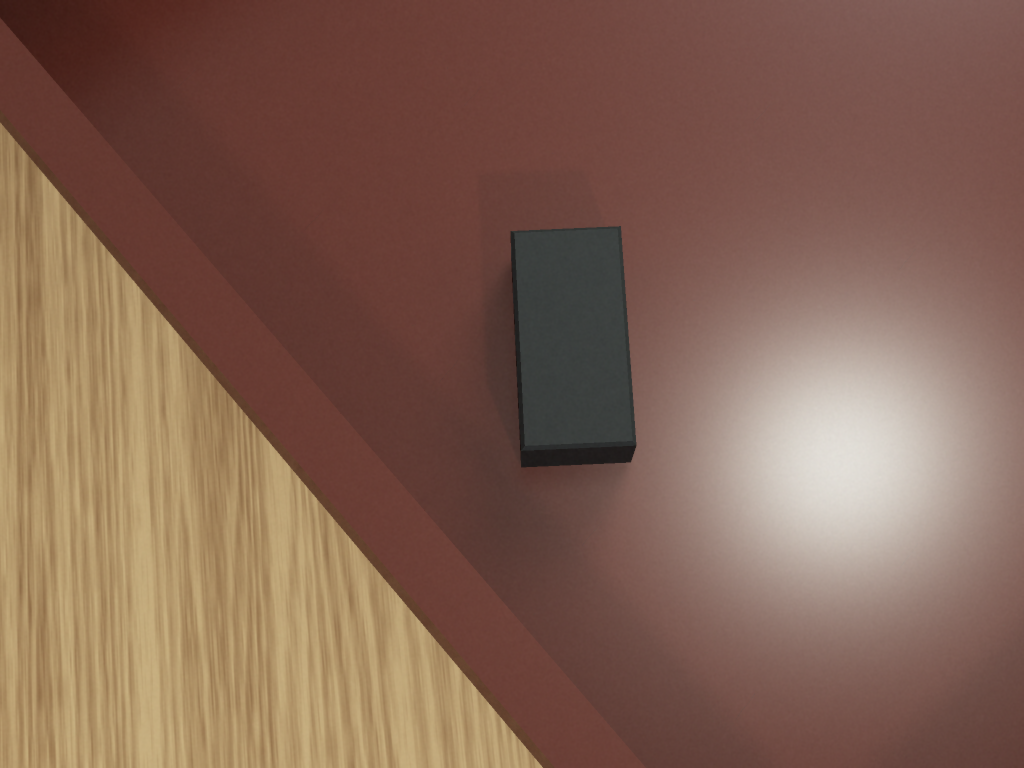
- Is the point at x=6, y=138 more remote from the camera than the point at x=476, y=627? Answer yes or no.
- yes
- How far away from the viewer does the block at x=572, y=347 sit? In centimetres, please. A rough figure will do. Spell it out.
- thirty-five centimetres
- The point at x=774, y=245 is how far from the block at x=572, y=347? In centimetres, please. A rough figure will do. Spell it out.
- seven centimetres
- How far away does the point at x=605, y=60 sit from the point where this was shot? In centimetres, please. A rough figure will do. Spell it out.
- thirty-nine centimetres
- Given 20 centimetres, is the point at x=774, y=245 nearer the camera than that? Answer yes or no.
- no
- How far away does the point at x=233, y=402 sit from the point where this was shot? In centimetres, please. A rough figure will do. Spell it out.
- thirty-seven centimetres
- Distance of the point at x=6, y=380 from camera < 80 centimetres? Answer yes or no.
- yes
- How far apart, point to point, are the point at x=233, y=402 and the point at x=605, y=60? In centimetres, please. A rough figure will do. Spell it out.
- fourteen centimetres
